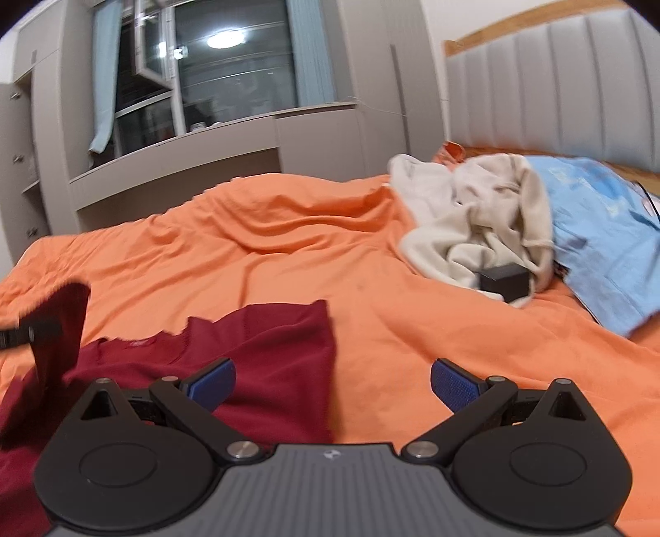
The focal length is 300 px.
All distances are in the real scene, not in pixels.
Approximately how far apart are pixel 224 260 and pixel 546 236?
613mm

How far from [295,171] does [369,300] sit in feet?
4.769

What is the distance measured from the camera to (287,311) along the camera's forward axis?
0.319m

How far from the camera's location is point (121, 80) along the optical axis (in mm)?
1517

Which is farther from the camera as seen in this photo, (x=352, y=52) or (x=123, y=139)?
(x=123, y=139)

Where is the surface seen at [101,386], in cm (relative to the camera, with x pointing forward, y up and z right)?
(7.0, -3.1, -7.1)

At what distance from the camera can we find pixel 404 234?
0.522 meters

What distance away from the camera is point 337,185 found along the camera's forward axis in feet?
2.353

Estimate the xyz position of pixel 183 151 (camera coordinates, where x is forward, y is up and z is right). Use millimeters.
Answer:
(1419, 743, -826)

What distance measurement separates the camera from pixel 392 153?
1.640 meters

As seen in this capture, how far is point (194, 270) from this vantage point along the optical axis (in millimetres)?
599

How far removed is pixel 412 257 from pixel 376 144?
1416mm

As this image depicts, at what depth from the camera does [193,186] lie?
1634mm

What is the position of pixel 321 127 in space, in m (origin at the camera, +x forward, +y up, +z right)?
(1.518, 0.875, -0.066)

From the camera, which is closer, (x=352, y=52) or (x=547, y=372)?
(x=547, y=372)

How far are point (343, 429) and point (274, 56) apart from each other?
2.747 metres

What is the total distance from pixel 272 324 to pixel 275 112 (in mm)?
1535

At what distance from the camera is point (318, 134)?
1.531 meters

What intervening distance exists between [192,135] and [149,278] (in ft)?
3.897

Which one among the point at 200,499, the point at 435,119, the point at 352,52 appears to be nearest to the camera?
the point at 200,499

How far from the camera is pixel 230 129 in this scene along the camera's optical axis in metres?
1.429

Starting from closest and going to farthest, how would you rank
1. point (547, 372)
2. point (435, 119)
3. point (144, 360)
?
point (547, 372), point (144, 360), point (435, 119)

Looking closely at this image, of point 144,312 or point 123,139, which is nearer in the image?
point 144,312
